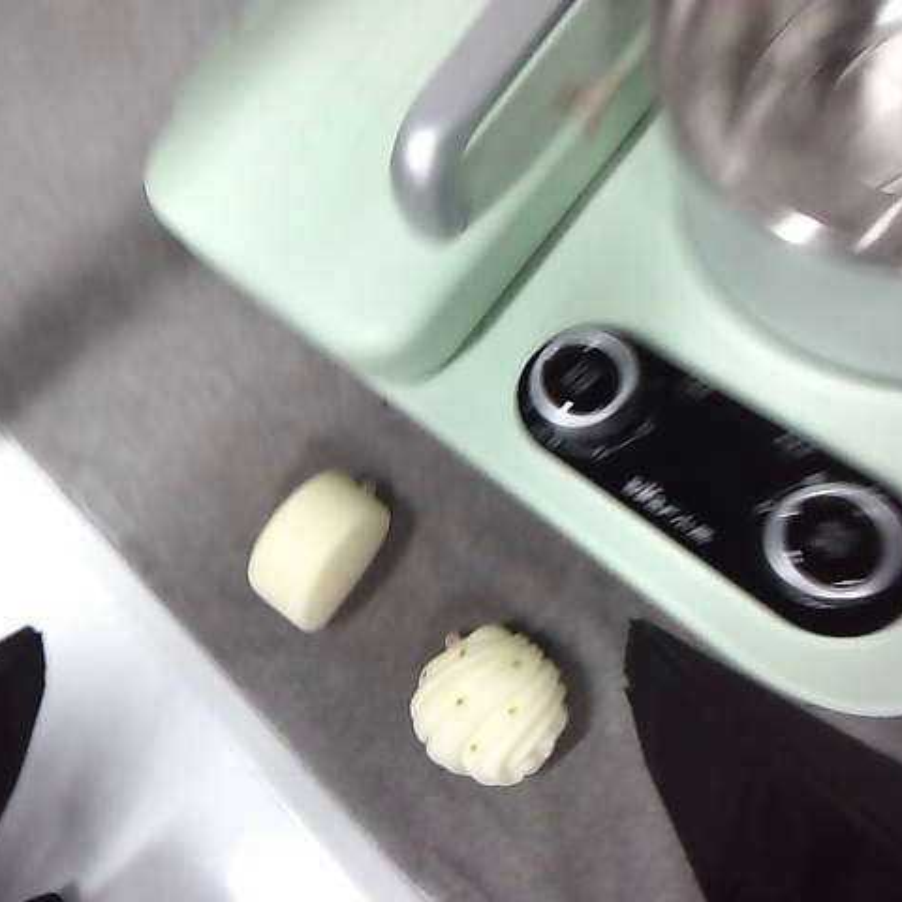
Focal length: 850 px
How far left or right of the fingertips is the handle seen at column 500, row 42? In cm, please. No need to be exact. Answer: right by 5
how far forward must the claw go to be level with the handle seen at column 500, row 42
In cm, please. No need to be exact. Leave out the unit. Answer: 19
